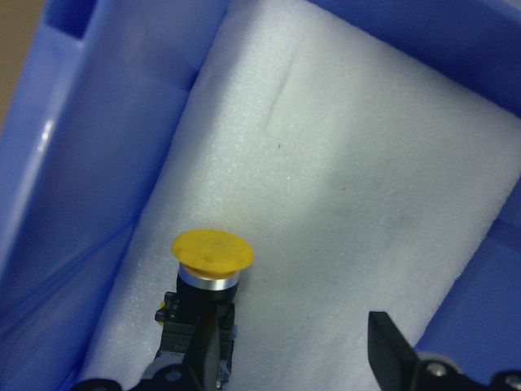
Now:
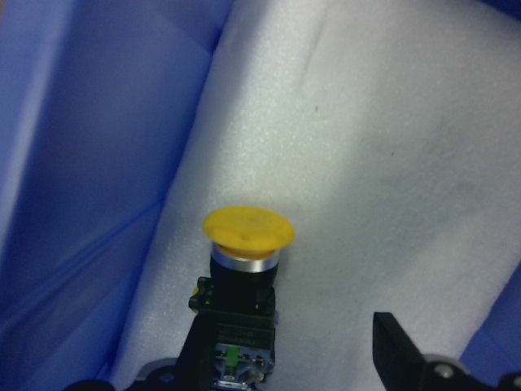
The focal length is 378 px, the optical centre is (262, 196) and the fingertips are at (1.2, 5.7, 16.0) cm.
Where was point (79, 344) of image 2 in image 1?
[55, 351]
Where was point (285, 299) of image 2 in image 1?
[243, 315]
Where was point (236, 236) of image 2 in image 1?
[201, 258]
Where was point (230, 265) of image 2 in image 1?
[194, 283]
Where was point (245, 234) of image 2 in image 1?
[209, 256]
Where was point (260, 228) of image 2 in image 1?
[223, 251]
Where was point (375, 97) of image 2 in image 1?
[330, 139]
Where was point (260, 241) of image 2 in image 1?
[222, 263]
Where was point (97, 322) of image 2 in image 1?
[71, 332]
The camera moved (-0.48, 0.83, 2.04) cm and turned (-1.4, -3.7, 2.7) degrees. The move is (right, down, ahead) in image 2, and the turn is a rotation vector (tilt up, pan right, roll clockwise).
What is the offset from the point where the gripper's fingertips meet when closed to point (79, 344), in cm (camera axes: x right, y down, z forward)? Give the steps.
Same point in image 1: (55, 351)
Lens distortion: small, but there's too little parallax to triangulate reliably
Estimated depth ~ 14.1 cm
Right of the camera = (x - centre x) * depth / focal length = (79 - 262) * 14.1 / 378 = -6.8 cm
Down from the camera = (y - centre y) * depth / focal length = (344 - 196) * 14.1 / 378 = 5.5 cm
From the fingertips = (right, down, depth) - fingertips = (-6.8, 5.5, 14.1) - (1.2, 5.7, 16.0) = (-8.0, -0.2, -1.9) cm
Is that point where the fingertips would close? no
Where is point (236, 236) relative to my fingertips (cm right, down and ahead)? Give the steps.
Same point in image 1: (201, 258)
Lens distortion: small
With the camera's turn undone = (201, 258) rotated by (1.4, 3.7, -2.7) degrees = (229, 250)
Disparity in y = 250 - 236 = 14 px
Pixels from centre = 250 - 196 = 54 px
Depth = (focal length * move down - pixels from centre * move ahead) / disparity = (378 * 0.83 - 54 * 2.04) / 14 = (313.74 - 110.16) / 14 = 203.58 / 14 = 14.5 cm
Right of the camera = (x - centre x) * depth / focal length = (236 - 262) * 14.5 / 378 = -1.0 cm
Down from the camera = (y - centre y) * depth / focal length = (236 - 196) * 14.5 / 378 = 1.5 cm
From the fingertips = (right, down, depth) - fingertips = (-1.0, 1.5, 14.5) - (1.2, 5.7, 16.0) = (-2.2, -4.2, -1.5) cm
Is that point where the fingertips would close? no
